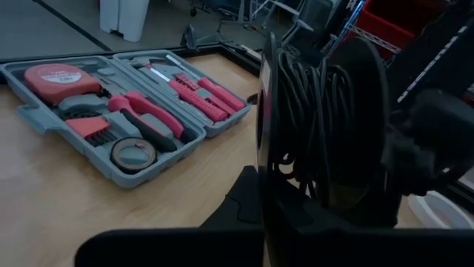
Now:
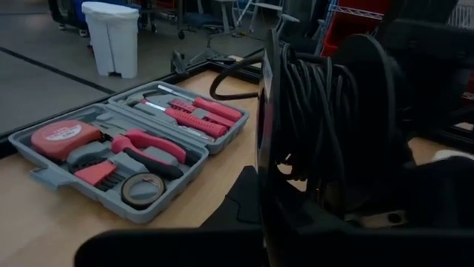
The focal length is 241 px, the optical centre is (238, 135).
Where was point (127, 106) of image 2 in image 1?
[132, 67]
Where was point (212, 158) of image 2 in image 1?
[208, 140]
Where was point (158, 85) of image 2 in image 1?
[166, 55]
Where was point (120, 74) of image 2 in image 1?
[122, 35]
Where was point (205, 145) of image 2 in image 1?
[203, 126]
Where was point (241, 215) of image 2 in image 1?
on the gripper
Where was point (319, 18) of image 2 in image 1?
[332, 33]
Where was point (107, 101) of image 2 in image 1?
[111, 57]
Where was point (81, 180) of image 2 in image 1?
[71, 129]
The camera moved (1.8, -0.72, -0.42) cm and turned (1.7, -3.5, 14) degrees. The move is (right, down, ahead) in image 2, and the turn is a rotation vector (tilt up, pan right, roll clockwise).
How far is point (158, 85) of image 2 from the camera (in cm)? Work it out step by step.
Same point in image 1: (166, 55)
Lens distortion: small
With the camera's turn undone = (166, 55) rotated by (-1.7, 3.5, -14) degrees = (166, 82)
Parallax in x = 166 − 158 = 8 px, too small to triangulate
Estimated depth ≈ 46.2 cm
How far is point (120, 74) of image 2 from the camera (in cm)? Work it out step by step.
Same point in image 1: (122, 35)
Lens distortion: small
With the camera's turn undone = (122, 35) rotated by (-1.7, 3.5, -14) degrees = (122, 74)
Parallax in x = 122 − 120 = 2 px, too small to triangulate
Estimated depth ≈ 247.2 cm
